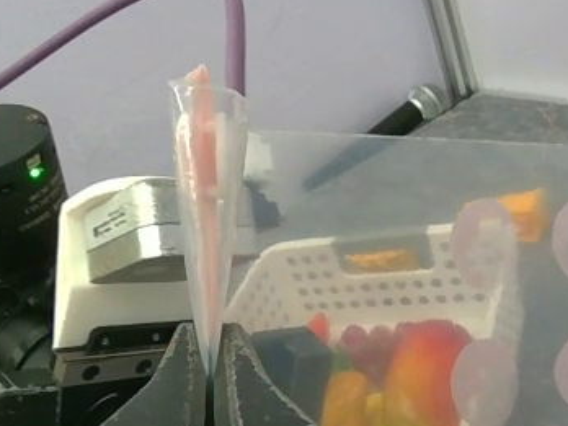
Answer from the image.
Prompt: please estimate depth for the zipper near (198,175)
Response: 12.6 cm

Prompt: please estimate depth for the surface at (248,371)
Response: 11.1 cm

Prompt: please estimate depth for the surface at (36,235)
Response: 26.1 cm

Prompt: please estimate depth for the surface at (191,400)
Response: 9.8 cm

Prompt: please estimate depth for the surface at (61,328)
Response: 21.7 cm

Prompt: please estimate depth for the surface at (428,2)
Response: 97.4 cm

